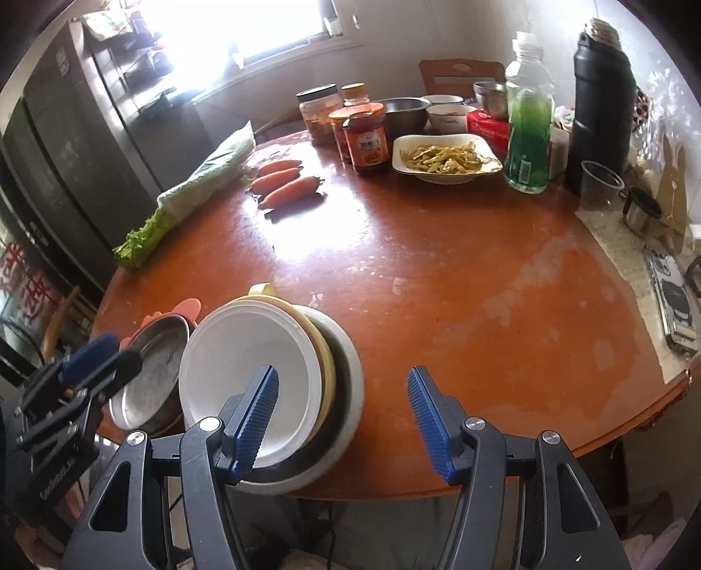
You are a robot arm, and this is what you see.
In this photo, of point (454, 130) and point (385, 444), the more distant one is point (454, 130).
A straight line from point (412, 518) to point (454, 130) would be 66 cm long.
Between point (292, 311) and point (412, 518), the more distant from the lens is point (412, 518).
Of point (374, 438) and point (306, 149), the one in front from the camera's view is point (374, 438).
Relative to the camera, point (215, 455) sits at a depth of 7 cm.
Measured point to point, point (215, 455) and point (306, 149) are 65 cm apart.
